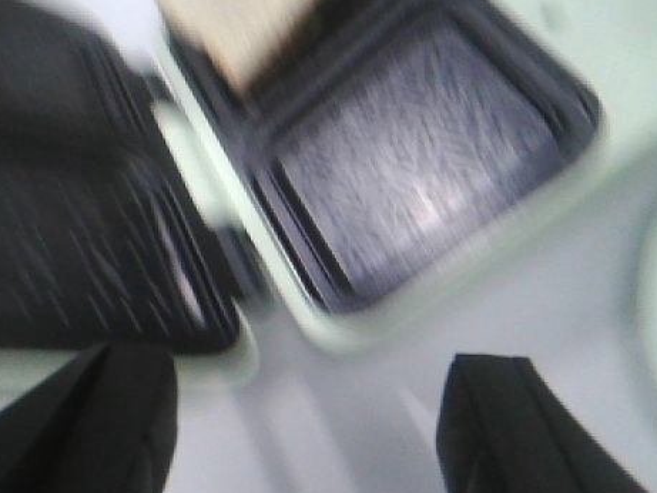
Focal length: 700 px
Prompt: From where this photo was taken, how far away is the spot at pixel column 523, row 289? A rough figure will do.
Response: 31 cm from the camera.

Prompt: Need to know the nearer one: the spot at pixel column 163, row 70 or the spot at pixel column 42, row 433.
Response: The spot at pixel column 42, row 433 sits closer.

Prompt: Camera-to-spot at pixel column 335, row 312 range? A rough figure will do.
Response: Estimated at 29 cm.

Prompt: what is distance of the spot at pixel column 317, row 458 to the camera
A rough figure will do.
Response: Maybe 33 cm.

